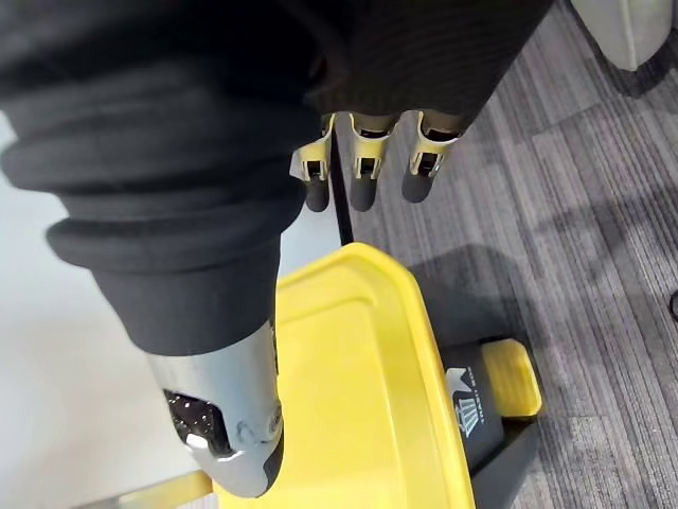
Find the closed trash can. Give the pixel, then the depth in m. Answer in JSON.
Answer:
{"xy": [360, 403], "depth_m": 0.280}

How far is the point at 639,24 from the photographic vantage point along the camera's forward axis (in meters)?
0.330

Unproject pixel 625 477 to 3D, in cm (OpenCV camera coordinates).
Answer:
(43.6, 31.3, 45.9)

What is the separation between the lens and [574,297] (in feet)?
1.751

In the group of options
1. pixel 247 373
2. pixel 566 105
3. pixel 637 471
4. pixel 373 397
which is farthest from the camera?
pixel 566 105

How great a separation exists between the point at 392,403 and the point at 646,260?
49.6 cm

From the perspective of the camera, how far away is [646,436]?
17.76 inches

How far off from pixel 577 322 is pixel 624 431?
0.544 feet

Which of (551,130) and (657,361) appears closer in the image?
(657,361)

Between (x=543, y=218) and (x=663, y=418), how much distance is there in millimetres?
344

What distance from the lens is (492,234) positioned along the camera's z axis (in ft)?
2.091

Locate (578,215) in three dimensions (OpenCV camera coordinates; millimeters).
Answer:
(426, -86, 547)

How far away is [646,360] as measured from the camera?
0.464 meters

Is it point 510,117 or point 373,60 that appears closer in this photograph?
point 373,60

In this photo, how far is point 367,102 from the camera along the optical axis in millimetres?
75

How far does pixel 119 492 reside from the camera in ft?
1.202

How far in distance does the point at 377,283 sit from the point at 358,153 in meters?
0.169

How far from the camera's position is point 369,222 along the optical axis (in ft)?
2.813
